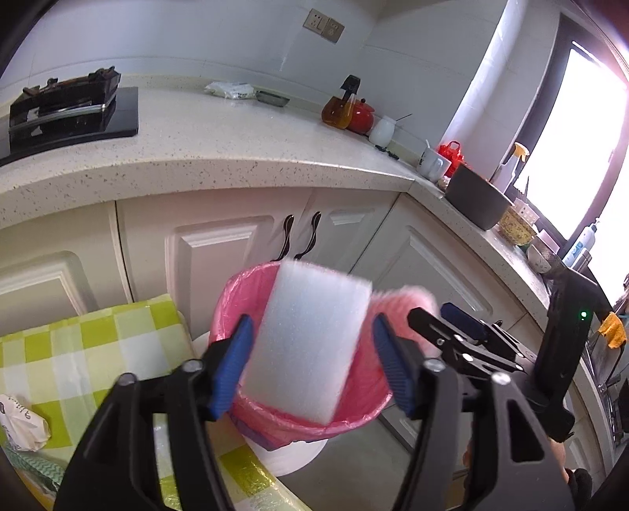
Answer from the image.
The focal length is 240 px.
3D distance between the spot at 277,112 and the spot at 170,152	46.1 cm
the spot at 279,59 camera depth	63.1 cm
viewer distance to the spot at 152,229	24.4 cm
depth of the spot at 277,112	54.7 cm
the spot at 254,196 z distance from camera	31.7 cm
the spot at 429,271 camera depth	56.5 cm
